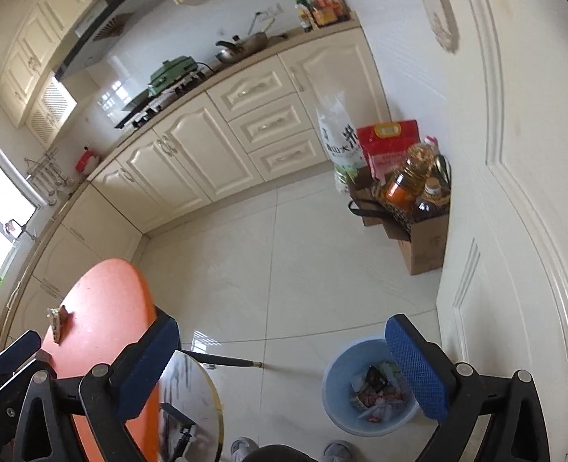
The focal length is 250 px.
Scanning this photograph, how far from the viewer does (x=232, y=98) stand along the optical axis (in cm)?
105.7

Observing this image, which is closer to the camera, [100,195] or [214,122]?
[214,122]

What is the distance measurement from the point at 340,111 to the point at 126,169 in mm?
1302

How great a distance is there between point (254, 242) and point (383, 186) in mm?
704

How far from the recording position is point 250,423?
2.206 ft

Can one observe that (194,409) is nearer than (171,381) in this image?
Yes

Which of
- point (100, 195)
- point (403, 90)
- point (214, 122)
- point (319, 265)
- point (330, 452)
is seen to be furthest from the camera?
point (100, 195)

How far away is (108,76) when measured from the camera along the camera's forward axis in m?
1.282

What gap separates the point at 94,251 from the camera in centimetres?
133.8

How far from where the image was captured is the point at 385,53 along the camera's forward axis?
2.270ft

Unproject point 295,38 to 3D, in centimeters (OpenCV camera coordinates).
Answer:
(5.4, -82.5, 83.9)

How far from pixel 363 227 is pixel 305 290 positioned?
1.182 ft

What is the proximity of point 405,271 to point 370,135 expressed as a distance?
19.74 inches

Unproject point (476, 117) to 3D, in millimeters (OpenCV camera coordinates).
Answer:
(210, -128, 193)

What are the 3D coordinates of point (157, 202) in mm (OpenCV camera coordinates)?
(-858, -203, 1552)

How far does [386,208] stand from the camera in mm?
718

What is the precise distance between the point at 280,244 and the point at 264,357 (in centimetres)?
52.7

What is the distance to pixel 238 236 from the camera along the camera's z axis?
4.396 ft

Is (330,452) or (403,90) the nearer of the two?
(330,452)

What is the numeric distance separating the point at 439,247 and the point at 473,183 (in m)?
0.493

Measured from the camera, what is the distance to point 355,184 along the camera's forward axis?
1.027 meters

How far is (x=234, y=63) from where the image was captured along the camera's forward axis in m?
1.052

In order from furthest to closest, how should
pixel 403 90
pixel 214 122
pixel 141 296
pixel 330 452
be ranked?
pixel 214 122, pixel 403 90, pixel 330 452, pixel 141 296
